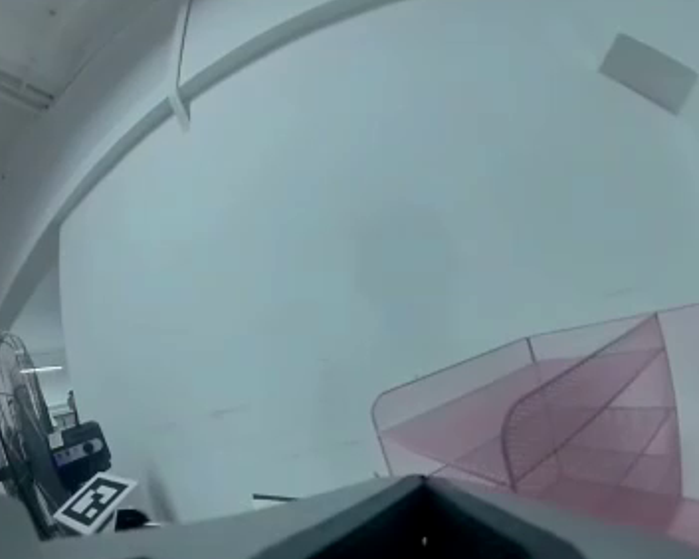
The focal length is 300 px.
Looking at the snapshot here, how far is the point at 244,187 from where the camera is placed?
0.848 metres

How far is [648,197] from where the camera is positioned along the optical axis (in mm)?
456

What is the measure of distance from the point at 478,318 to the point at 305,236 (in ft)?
1.459

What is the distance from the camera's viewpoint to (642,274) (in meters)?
0.441

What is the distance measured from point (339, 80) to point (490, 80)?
1.305ft

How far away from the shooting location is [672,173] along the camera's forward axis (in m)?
0.436

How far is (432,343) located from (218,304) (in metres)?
0.581

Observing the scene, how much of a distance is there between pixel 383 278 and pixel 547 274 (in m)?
0.353

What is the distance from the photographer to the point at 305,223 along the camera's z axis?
29.75 inches

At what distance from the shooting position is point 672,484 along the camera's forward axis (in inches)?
6.77

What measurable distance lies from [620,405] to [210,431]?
96.3cm

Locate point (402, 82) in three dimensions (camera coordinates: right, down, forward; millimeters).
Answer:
(111, -514, 726)

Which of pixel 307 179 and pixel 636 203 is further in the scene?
pixel 307 179

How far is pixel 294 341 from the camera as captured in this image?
725mm

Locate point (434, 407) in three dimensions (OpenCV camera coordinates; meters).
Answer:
(0.106, 0.166, 0.354)

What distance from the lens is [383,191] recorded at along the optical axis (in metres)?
0.692

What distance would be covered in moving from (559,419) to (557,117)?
722 mm

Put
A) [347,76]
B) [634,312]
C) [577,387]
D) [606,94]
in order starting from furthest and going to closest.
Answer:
1. [347,76]
2. [606,94]
3. [634,312]
4. [577,387]

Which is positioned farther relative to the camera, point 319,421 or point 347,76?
point 347,76

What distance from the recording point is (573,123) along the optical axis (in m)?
0.548

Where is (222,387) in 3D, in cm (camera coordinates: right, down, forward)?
(-35.8, 28.1, 79.9)

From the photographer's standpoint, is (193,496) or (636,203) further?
(193,496)

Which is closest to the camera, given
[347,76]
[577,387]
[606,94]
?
[577,387]
